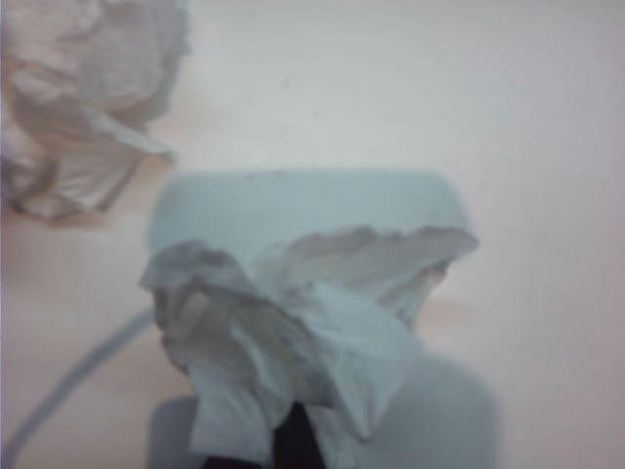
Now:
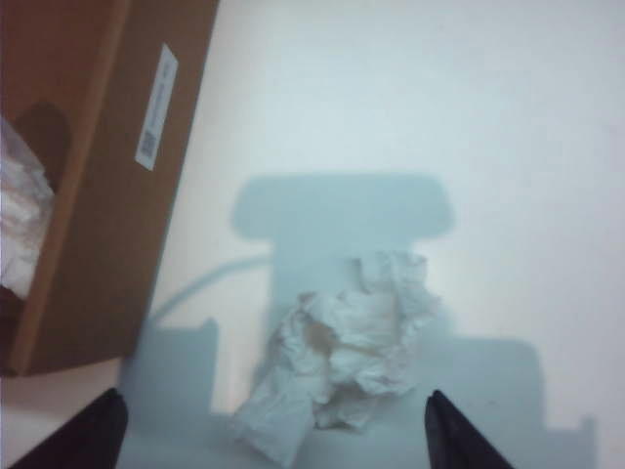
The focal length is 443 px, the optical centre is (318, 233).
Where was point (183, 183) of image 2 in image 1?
out of view
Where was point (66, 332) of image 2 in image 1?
out of view
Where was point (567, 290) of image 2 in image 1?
[375, 17]
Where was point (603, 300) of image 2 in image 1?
[419, 25]
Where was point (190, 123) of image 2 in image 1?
out of view
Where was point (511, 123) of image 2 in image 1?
out of view
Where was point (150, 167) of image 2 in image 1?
out of view
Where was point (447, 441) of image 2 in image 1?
on the gripper
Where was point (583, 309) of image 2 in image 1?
[395, 38]
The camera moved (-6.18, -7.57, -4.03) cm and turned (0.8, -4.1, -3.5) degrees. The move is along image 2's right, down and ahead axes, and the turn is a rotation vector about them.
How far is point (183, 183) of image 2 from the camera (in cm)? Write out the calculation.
Match in image 1: out of view, so can't triangulate
Depth ~ 18.4 cm
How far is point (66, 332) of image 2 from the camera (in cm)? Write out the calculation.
Match in image 1: out of view, so can't triangulate
Depth ~ 12.5 cm
